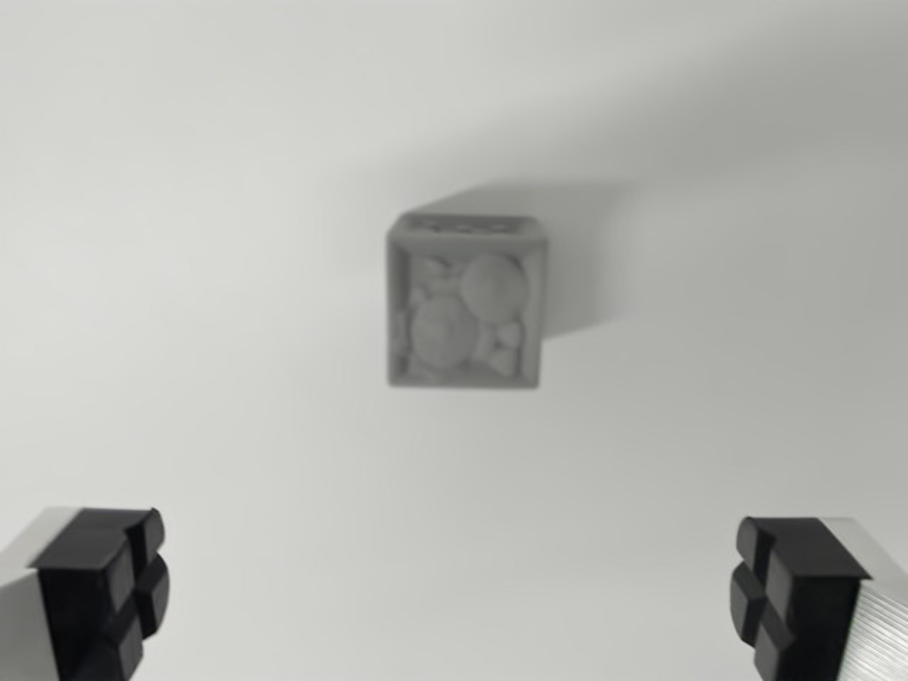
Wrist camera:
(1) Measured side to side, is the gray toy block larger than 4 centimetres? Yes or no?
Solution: Yes
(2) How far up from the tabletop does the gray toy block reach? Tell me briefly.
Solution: Its top is 5.2 centimetres up.
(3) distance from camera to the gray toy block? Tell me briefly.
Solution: Looks like 24.3 centimetres.
